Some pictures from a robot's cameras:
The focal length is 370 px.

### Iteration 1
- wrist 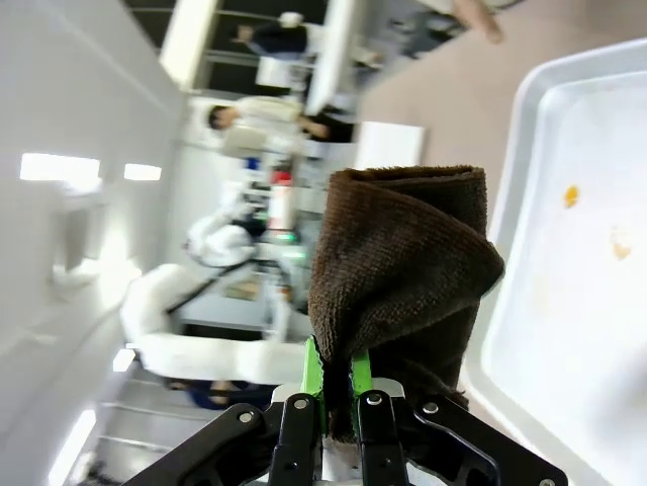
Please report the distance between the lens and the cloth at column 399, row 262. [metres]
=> about 0.12 metres
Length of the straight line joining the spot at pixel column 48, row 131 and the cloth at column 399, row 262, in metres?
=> about 2.80 metres
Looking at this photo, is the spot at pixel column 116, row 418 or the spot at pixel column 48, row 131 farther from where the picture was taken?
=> the spot at pixel column 116, row 418
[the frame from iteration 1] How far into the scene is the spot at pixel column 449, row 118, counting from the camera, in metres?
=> about 0.55 metres

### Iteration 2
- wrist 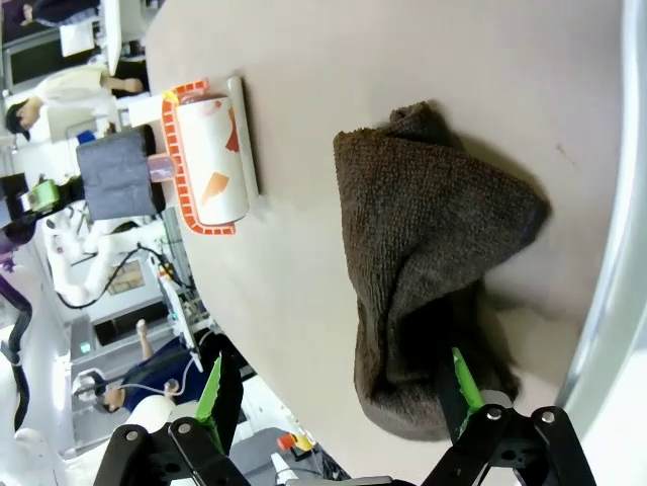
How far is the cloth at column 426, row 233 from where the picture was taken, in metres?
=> about 0.13 metres
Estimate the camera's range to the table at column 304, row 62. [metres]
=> about 0.21 metres
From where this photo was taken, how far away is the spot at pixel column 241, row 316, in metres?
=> about 0.54 metres
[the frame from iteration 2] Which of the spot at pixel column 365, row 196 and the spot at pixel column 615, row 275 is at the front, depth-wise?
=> the spot at pixel column 615, row 275
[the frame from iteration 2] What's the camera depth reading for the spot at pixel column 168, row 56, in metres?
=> about 0.48 metres
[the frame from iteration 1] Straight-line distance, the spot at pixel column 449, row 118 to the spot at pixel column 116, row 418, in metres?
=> about 4.37 metres
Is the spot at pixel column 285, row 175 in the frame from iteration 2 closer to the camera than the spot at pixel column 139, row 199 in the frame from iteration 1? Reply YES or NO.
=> YES
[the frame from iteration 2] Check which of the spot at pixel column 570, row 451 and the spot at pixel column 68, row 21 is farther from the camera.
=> the spot at pixel column 68, row 21
